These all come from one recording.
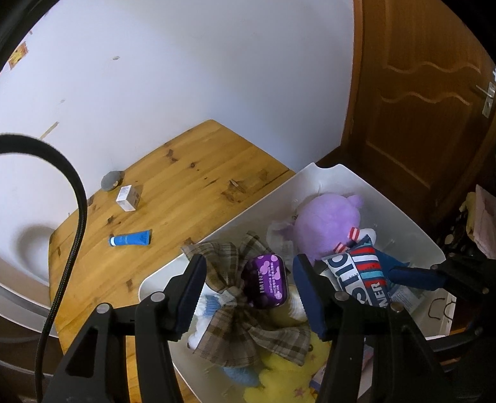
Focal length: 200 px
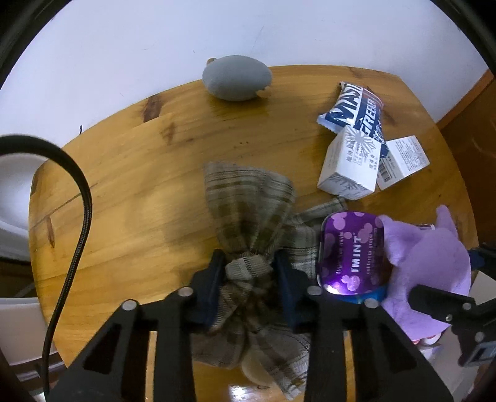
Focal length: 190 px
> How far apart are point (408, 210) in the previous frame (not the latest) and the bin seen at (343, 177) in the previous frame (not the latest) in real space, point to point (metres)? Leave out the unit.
1.162
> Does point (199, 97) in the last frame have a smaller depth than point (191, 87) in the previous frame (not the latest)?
Yes
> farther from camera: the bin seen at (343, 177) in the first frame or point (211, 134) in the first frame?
point (211, 134) in the first frame
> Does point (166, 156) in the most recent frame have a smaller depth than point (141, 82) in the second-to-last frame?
Yes
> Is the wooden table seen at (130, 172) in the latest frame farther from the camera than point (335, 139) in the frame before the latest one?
No
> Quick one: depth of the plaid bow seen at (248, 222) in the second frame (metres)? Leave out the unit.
0.107
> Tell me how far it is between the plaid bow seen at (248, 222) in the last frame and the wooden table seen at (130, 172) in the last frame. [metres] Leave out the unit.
0.121
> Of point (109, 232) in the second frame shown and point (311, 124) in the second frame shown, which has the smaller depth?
point (109, 232) in the second frame shown
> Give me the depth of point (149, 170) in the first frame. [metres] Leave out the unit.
0.456
